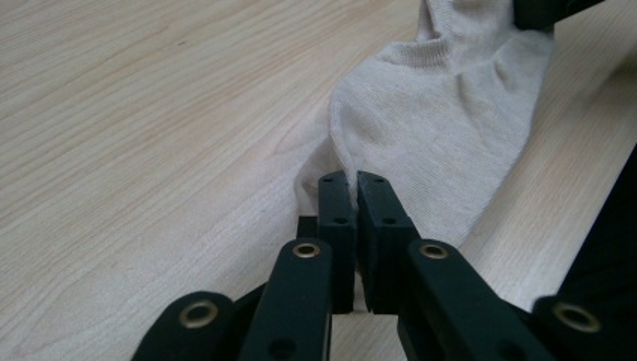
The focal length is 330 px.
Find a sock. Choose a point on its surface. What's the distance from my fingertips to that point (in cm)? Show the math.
Where the fingertips would meet: at (346, 202), depth ≈ 11.4 cm
Sock: at (431, 104), depth ≈ 16.0 cm
Ahead = object depth - fingertip depth = 16.0 - 11.4 = 4.6 cm
Right of the fingertips ≈ 4.6 cm
Down from the fingertips ≈ -4.5 cm
Total distance = sqrt(ahead^2 + right^2 + down^2) = sqrt(4.6^2 + 4.6^2 + (-4.5)^2) = 7.9 cm
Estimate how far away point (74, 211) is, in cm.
15.0
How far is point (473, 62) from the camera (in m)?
0.171
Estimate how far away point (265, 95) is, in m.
0.194
